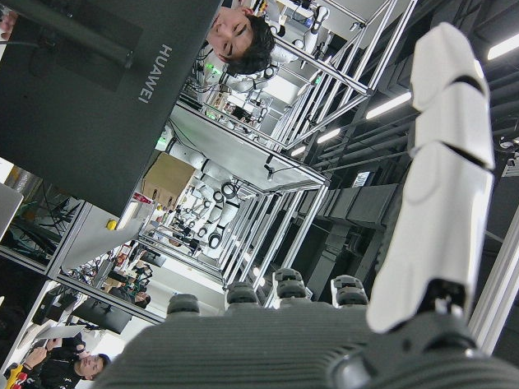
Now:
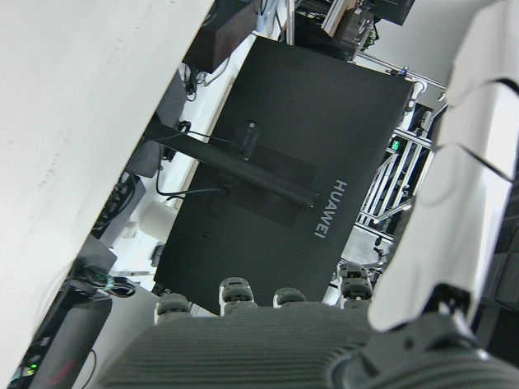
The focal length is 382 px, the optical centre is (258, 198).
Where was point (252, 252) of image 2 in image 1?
[77, 115]
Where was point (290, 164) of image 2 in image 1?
[116, 25]
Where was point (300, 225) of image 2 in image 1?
[125, 90]
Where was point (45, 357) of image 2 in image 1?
out of view
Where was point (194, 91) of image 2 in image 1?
out of view
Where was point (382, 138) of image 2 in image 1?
[209, 4]
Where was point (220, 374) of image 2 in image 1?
moved
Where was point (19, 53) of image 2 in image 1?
out of view
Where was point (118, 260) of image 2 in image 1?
out of view
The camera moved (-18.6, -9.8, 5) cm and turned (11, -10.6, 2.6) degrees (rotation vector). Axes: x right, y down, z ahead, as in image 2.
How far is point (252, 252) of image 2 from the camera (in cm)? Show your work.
Match in image 1: (77, 115)
Lens distortion: small
With the camera's turn undone = (77, 115) rotated by (-11, 10.6, -2.6) degrees = (159, 199)
Shift in x = 159 - 252 = -93 px
Pixels from centre = 159 - 258 = -99 px
Depth = (focal length * move right - pixels from centre * move ahead) / shift = (382 * (-18.6) - (-99) * 5) / (-93) = (-7105.2 - (-495)) / (-93) = -6610.2 / (-93) = 71.1 cm
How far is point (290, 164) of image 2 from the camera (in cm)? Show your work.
Match in image 1: (116, 25)
Lens distortion: small
With the camera's turn undone = (116, 25) rotated by (-11, 10.6, -2.6) degrees = (193, 118)
Shift in x = 193 - 290 = -97 px
Pixels from centre = 193 - 258 = -65 px
Depth = (focal length * move right - pixels from centre * move ahead) / shift = (382 * (-18.6) - (-65) * 5) / (-97) = (-7105.2 - (-325)) / (-97) = -6780.2 / (-97) = 69.9 cm
